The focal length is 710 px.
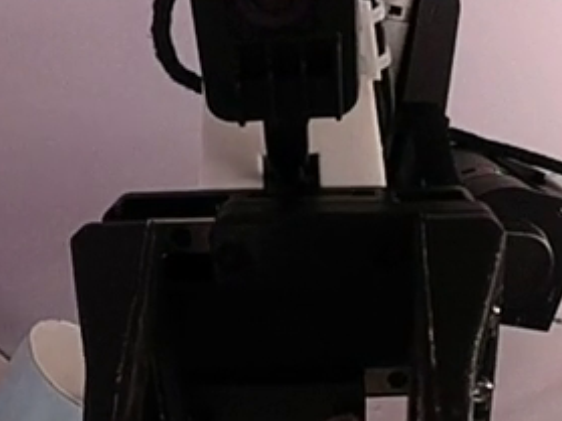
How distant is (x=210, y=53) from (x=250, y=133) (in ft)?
0.142

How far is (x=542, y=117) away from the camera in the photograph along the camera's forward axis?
1.870ft

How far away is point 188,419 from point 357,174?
0.245 ft

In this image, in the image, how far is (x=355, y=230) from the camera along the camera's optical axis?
0.156 m

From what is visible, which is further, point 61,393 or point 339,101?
point 61,393

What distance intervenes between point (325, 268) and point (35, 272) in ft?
1.717

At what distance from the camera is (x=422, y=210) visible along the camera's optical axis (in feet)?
0.514

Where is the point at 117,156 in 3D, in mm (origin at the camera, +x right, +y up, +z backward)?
(-140, 47, -601)

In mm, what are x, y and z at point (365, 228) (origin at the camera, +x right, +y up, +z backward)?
(19, -4, -156)

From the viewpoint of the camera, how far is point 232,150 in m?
0.188

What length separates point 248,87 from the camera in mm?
147

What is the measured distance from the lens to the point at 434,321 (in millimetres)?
131

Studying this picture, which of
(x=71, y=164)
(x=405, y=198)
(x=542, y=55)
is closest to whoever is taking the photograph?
(x=405, y=198)

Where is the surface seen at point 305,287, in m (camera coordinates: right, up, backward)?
(0.005, -0.017, -0.158)

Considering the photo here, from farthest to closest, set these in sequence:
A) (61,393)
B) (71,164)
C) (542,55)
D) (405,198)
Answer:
(71,164) > (542,55) > (61,393) > (405,198)

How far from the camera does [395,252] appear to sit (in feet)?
0.511

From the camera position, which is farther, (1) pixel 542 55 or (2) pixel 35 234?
(2) pixel 35 234

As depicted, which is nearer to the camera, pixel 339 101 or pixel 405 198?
pixel 339 101

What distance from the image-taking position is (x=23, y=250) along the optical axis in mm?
620

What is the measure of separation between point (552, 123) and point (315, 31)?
486 mm

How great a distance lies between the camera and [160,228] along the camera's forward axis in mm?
160

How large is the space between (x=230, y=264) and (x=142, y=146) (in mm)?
459

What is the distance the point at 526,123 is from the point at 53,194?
414mm
